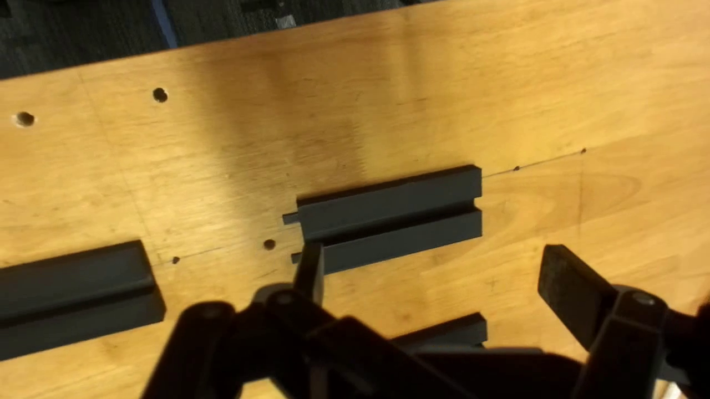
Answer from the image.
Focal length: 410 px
> Pixel x=688, y=151 is how far from the camera?
[a] 11.5 cm
[b] 21.4 cm
[c] 40.0 cm
c
> For this image, is the camera closer to pixel x=473, y=338 or not, when compared with pixel x=196, y=202?
[a] No
[b] Yes
a
> Pixel x=95, y=238 vs pixel x=693, y=328: how much deeper into the scene is the first?
[a] 17.6 cm
[b] 37.1 cm
a
> Of pixel x=216, y=131 and pixel x=684, y=147, which one is farther from the camera?
[a] pixel x=216, y=131
[b] pixel x=684, y=147
b
> What is the true 3D distance from pixel x=196, y=202 to pixel x=95, y=238?
[a] 4.3 cm
[b] 7.3 cm
b
> Straight-line distance, pixel x=216, y=131 to pixel x=473, y=338?
[a] 15.0 cm
[b] 7.5 cm
[c] 30.1 cm
c
